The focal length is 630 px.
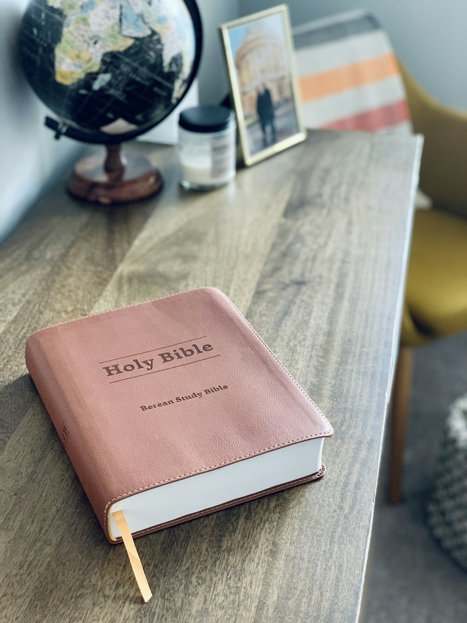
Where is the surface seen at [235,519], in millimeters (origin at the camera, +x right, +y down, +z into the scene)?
(2, 166, 500)

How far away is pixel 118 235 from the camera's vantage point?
86cm

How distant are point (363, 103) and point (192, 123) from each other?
0.80m

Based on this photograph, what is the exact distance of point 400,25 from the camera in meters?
1.74

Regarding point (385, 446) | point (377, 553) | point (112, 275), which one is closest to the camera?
point (112, 275)

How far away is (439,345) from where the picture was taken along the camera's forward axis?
73.7 inches

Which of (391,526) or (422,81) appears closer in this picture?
(391,526)

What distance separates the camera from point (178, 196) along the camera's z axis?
95cm

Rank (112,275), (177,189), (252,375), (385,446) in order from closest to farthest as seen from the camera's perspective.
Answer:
1. (252,375)
2. (112,275)
3. (177,189)
4. (385,446)

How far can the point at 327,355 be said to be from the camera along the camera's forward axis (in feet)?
2.15

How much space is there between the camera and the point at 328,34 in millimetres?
1497

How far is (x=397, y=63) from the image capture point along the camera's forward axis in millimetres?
1560

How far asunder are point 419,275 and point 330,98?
0.53 meters

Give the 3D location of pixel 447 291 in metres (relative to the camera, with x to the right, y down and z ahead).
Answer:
(0.42, -0.04, 1.25)

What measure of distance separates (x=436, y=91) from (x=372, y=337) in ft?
4.60

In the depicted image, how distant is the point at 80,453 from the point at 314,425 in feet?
0.61

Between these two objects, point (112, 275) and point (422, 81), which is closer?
point (112, 275)

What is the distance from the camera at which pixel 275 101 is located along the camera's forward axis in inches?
41.5

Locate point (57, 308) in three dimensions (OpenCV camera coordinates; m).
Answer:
(-0.20, 0.00, 0.72)

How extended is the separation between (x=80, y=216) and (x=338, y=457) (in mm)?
532

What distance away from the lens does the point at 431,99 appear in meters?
1.49

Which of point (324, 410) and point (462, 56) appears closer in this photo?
point (324, 410)

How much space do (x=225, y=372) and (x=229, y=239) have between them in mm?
337
